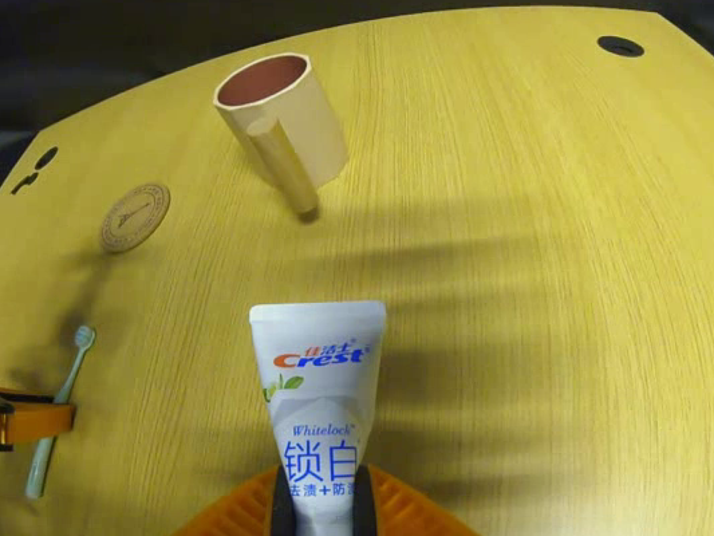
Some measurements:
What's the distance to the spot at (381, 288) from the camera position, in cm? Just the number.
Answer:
27.9
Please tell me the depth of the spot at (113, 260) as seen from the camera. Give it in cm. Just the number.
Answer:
37.1
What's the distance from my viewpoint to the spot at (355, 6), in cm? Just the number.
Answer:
47.0
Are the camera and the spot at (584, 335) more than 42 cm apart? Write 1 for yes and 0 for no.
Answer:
0
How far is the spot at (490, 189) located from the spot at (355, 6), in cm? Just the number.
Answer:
37.8
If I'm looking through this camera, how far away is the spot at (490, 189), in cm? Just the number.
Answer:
30.2
